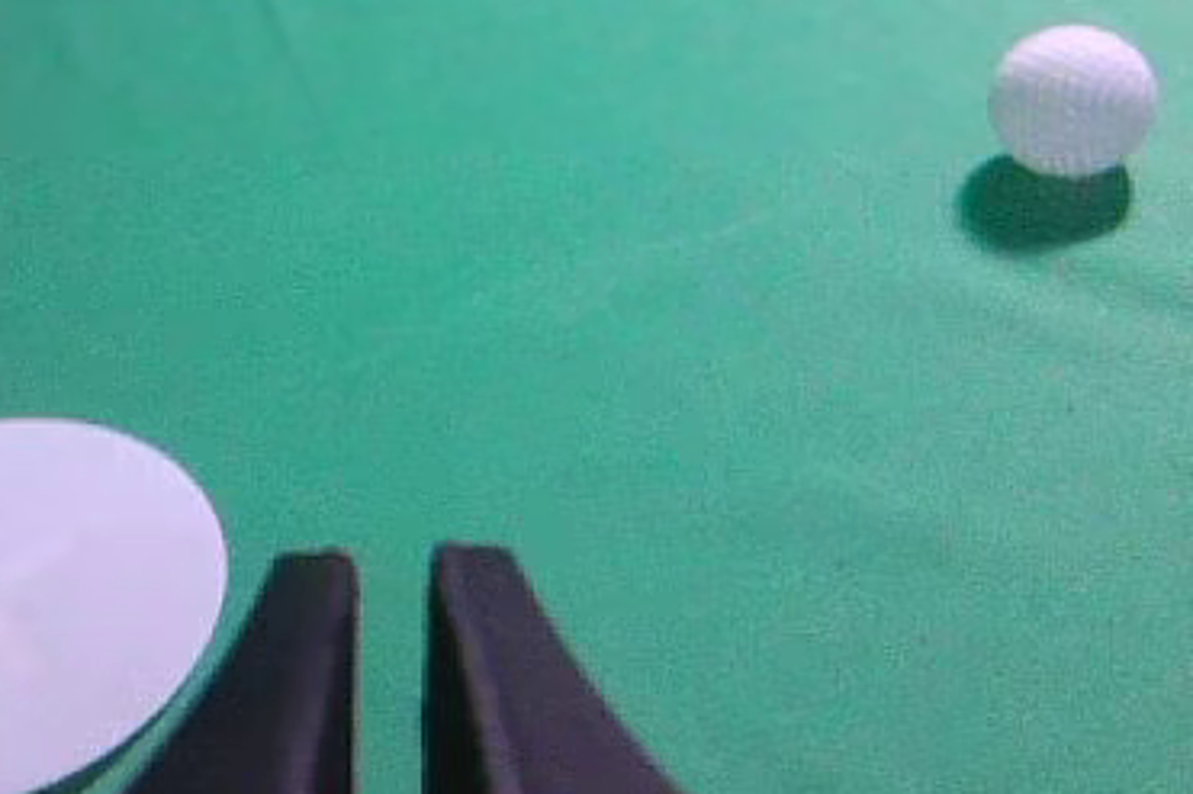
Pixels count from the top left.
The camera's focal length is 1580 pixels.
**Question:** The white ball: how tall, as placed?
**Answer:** 1.5 in.

